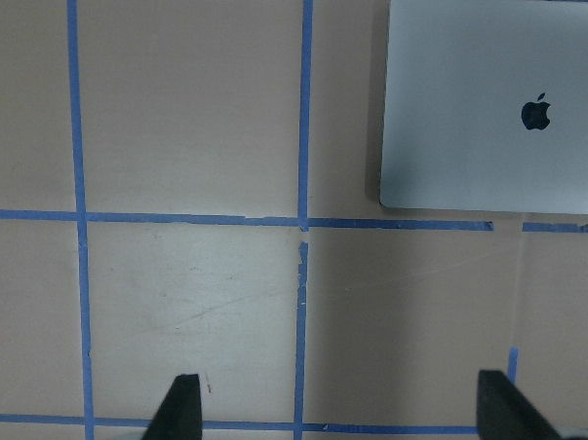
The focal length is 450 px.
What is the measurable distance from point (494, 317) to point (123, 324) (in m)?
0.417

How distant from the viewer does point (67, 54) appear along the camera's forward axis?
1.541 ft

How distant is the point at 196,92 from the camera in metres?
0.474

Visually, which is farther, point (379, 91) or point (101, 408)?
point (101, 408)

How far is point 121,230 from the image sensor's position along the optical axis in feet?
1.626

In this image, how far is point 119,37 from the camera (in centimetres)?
46.7

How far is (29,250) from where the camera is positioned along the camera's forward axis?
50.0 cm

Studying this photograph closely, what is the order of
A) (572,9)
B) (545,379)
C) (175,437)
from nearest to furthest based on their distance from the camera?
1. (175,437)
2. (572,9)
3. (545,379)

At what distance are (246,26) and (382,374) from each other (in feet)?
1.336

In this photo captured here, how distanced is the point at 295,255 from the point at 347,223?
0.067 metres

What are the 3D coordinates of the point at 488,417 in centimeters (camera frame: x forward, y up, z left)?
(13.6, -6.0, -5.9)

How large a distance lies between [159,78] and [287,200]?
0.183 meters

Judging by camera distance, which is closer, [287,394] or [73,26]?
[73,26]

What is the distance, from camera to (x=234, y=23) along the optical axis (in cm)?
46.4

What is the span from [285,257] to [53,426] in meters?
0.338

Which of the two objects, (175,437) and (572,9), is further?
(572,9)

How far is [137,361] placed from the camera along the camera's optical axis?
1.692 ft

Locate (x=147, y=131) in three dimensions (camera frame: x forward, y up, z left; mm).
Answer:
(480, 93, 154)

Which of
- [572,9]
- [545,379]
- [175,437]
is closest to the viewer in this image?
[175,437]

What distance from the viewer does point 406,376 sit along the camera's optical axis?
0.516 meters

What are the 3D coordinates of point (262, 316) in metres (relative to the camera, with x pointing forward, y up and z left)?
(0.507, -0.109, 0.035)

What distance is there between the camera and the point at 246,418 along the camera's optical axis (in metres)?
0.524

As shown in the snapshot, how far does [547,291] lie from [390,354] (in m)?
0.189
